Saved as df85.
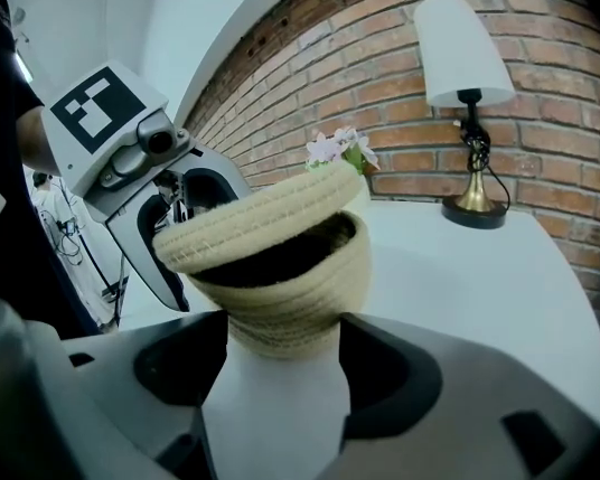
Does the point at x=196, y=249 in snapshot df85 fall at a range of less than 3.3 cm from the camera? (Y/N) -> N
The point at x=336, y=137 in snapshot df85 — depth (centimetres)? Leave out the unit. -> 38.5
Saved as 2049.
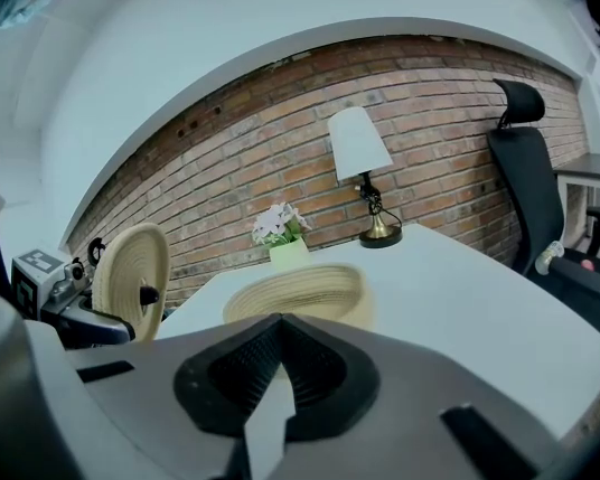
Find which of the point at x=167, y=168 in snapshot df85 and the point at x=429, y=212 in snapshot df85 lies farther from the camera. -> point at x=429, y=212 in snapshot df85
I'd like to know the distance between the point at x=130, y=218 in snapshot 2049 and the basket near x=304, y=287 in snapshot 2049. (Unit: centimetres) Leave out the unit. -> 105.8
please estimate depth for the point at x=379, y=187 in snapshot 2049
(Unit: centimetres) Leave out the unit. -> 54.6
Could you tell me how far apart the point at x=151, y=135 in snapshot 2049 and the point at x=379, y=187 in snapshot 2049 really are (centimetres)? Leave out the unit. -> 96.6
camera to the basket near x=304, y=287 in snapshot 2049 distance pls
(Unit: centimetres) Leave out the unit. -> 28.4
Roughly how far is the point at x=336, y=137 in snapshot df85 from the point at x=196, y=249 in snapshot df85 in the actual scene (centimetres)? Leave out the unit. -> 43.8
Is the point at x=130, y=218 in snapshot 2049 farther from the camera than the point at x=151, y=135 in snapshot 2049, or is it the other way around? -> point at x=130, y=218 in snapshot 2049
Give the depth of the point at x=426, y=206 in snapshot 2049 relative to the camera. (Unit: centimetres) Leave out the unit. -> 54.5
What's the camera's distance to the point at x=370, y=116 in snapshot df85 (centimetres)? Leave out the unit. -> 36.0
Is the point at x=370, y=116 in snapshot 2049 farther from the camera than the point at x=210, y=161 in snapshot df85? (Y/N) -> Y
